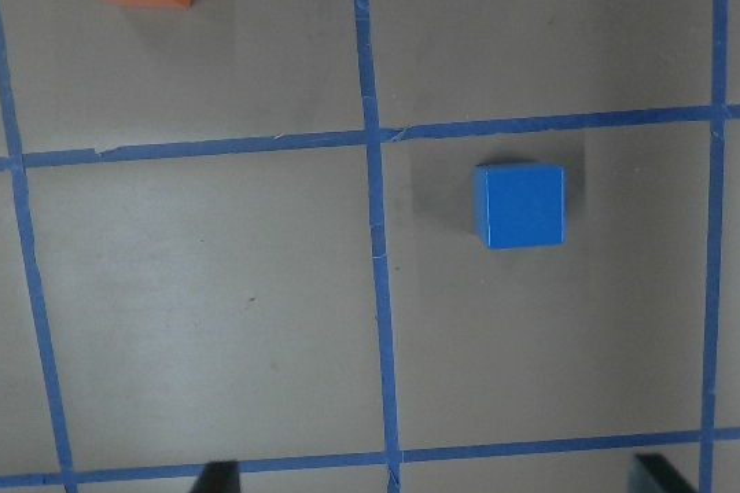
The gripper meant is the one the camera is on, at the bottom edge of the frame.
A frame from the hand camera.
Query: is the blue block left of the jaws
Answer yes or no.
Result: no
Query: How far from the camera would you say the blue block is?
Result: around 39.5 cm
